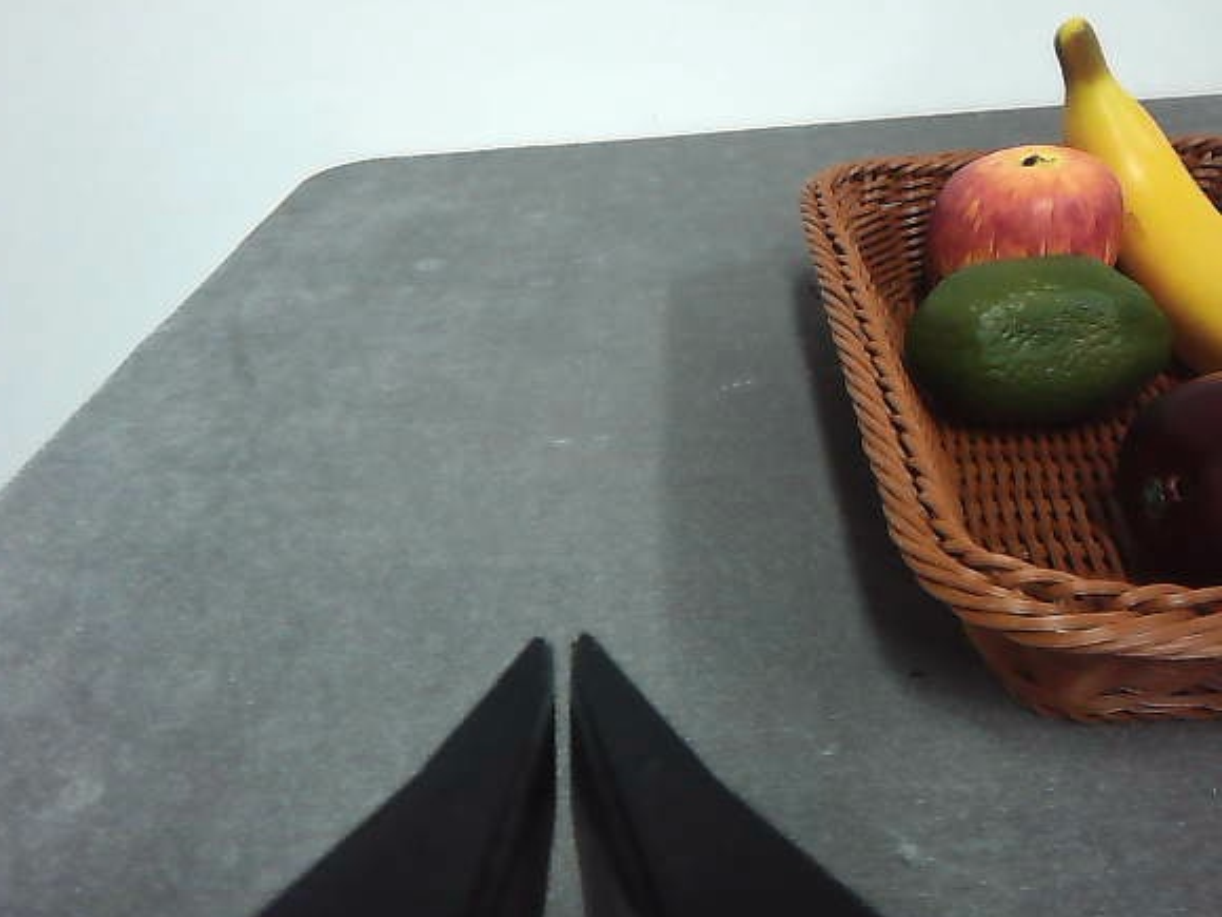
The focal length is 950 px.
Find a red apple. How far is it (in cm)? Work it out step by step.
Location: (1025, 203)
Opposite edges: (931, 216), (1122, 201)
Size in the image = √((1122 - 931)² + (216 - 201)²) = 192 px
Actual size ≈ 7.4 cm
Depth = focal length × actual size / size in the image = 950 × 7.4 / 192 = 36.6 cm
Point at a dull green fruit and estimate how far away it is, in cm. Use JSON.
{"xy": [1037, 336], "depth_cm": 32.9}
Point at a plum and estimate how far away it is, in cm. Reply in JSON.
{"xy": [1180, 479], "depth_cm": 26.8}
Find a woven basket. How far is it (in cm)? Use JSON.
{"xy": [991, 591], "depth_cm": 22.4}
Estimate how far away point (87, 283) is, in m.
0.837
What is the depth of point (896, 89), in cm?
73.0
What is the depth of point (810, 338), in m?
0.466
